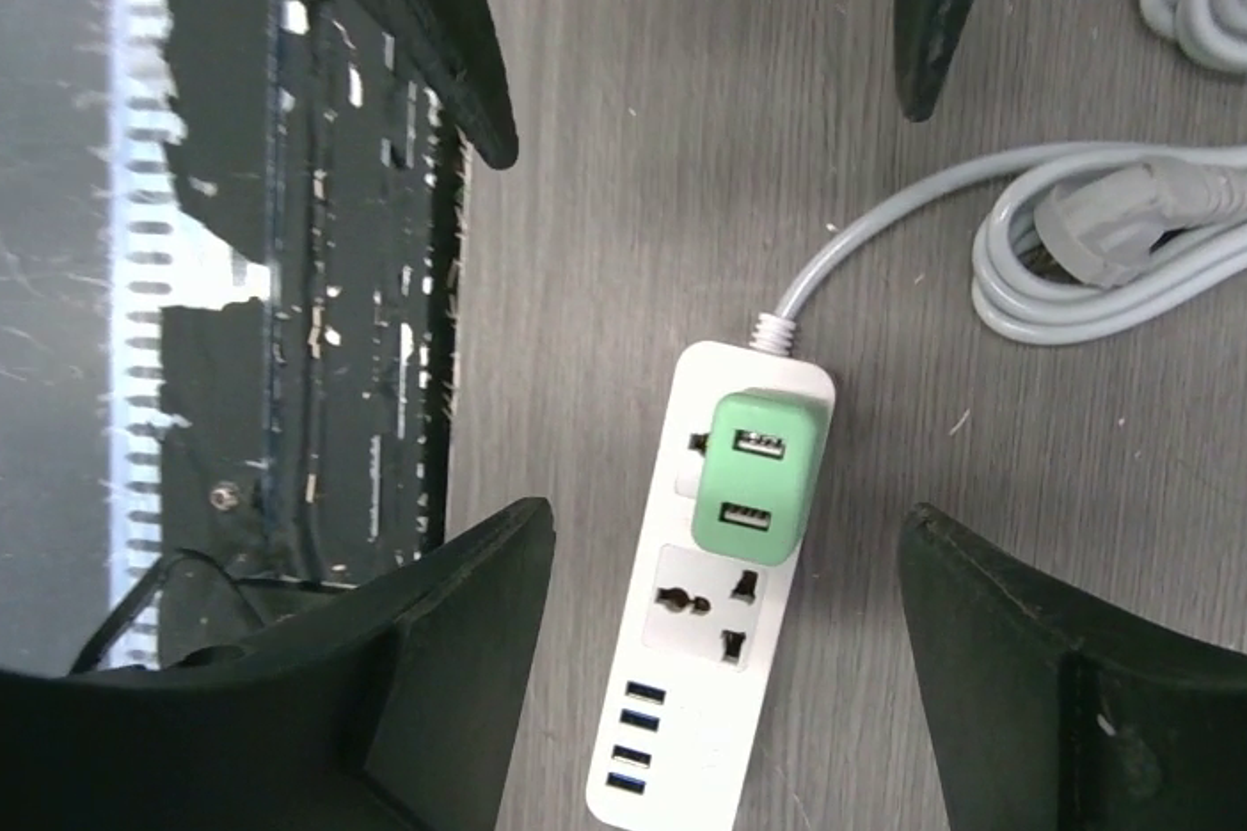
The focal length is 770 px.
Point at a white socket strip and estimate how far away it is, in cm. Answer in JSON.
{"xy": [684, 698], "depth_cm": 23.9}
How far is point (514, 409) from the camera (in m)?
0.271
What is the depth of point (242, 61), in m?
0.270
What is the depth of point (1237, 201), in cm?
20.9
